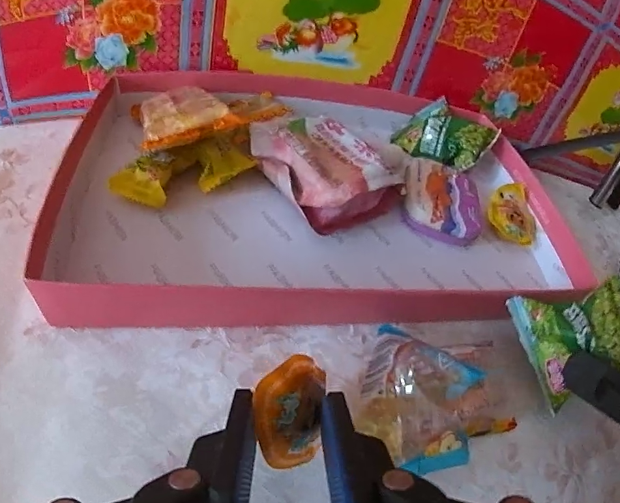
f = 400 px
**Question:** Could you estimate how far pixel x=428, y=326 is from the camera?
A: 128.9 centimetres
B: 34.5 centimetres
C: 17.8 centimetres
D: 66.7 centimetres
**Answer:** C

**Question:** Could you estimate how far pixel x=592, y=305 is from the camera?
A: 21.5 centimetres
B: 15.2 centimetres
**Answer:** B

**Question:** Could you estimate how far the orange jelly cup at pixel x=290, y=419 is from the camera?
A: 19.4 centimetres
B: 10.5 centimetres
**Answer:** B

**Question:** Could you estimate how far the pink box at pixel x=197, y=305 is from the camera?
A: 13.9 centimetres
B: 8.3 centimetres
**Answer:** A

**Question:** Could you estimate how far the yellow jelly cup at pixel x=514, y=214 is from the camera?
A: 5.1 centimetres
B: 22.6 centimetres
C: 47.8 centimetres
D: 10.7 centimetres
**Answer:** B

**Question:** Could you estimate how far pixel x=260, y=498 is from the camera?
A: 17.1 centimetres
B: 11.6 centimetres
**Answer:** B

